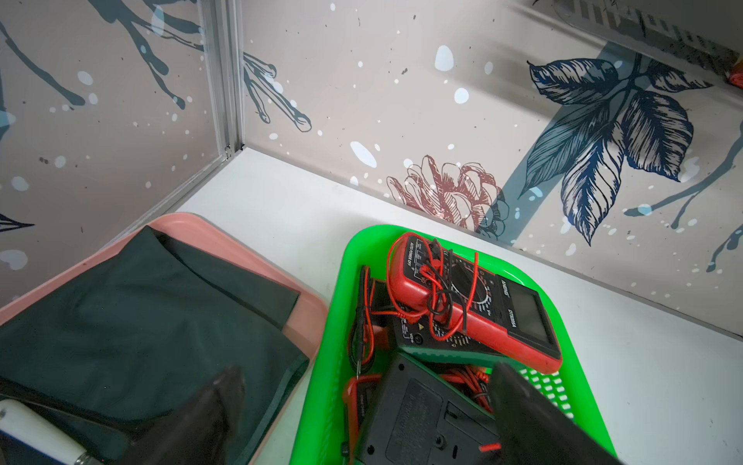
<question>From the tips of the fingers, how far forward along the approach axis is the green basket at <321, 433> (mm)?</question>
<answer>39 mm forward.</answer>
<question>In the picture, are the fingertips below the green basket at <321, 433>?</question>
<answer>No.</answer>
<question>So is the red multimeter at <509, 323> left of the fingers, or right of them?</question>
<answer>My answer: right.</answer>
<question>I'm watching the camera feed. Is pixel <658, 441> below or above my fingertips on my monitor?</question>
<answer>Pixel <658, 441> appears below the fingertips in the shot.</answer>
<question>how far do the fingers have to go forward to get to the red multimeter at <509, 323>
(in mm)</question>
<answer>128 mm or so.</answer>
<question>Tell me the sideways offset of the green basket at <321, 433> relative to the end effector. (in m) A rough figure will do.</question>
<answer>About 0.03 m to the left.</answer>
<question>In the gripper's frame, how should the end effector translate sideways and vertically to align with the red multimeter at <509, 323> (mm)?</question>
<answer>It's 141 mm to the right and 108 mm down in the gripper's frame.</answer>
